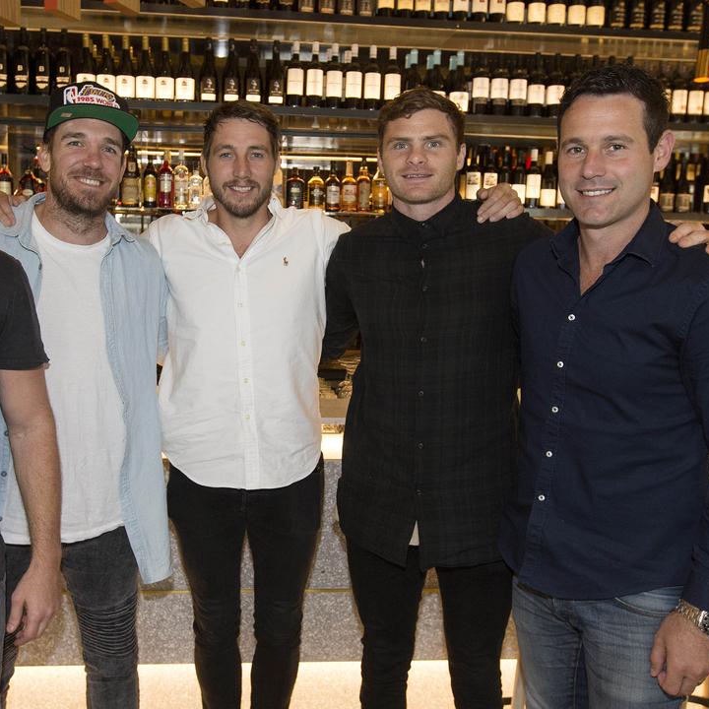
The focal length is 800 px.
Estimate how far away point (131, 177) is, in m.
4.04
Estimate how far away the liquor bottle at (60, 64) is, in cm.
396.1
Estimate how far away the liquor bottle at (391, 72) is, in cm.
387.9
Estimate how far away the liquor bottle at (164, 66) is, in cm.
365.6
